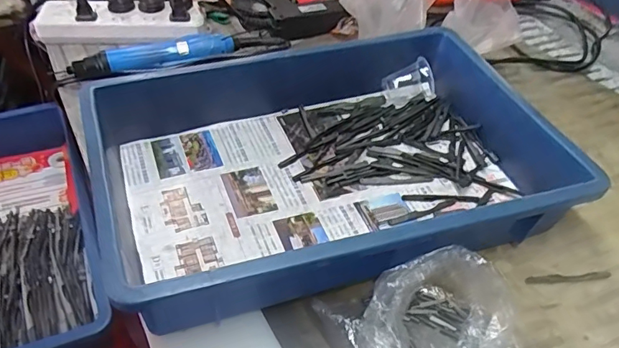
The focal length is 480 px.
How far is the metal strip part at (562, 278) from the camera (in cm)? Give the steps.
Edges: (524, 281), (610, 276)
Real span ≈ 8.1 cm
Span in the image = √((610 - 524)² + (281 - 276)²) = 86 px
Depth = focal length · real span / span in the image = 480 · 8.1 / 86 = 45.2 cm
